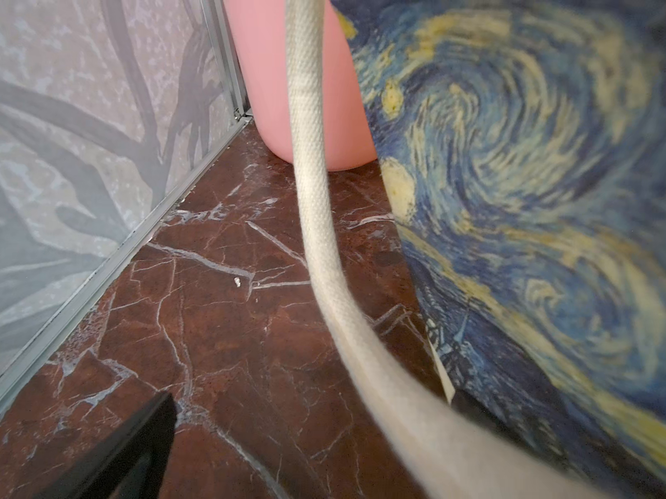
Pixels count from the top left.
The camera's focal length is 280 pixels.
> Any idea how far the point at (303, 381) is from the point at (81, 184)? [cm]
Roughly 26.8 cm.
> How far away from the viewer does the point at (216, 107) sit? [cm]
Looks like 40.5 cm.
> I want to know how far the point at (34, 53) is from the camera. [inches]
7.7 in or so.
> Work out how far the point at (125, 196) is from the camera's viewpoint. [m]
It's about 0.289 m away.
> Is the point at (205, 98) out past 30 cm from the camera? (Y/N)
Y.
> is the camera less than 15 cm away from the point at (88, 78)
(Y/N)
N.
